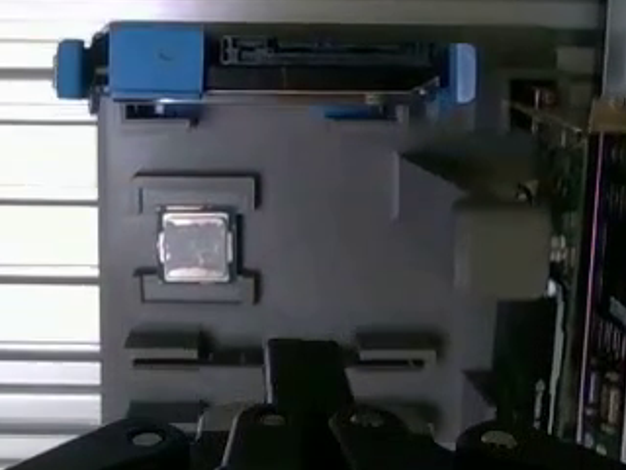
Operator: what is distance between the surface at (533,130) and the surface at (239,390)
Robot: 18.2 cm
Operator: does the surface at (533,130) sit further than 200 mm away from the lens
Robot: yes
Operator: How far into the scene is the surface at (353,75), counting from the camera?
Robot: 21.4 cm
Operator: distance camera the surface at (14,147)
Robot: 36.0 cm
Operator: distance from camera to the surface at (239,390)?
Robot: 38.1 cm
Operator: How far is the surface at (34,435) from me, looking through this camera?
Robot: 39.2 cm
